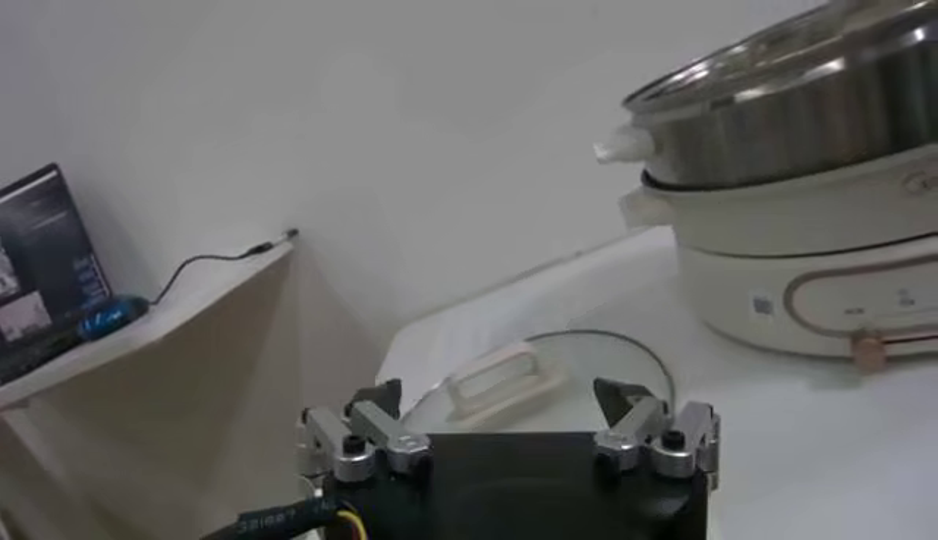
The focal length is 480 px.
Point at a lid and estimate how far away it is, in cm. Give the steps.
Position in the image: (522, 389)
Edges: (440, 385), (669, 378)
Size in the image = √((669 − 440)² + (385 − 378)²) = 229 px
Real size ≈ 20.0 cm
Depth = focal length × real size ÷ size in the image = 480 × 20.0 ÷ 229 = 41.9 cm
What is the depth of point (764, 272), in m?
0.345
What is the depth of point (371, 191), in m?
0.751
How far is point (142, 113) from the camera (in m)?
0.728
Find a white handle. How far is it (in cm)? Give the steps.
Position in the image: (630, 147)
Edges: (594, 145), (654, 142)
Size in the image = √((654 − 594)² + (145 − 142)²) = 60 px
Real size ≈ 5.0 cm
Depth = focal length × real size ÷ size in the image = 480 × 5.0 ÷ 60 = 40.0 cm
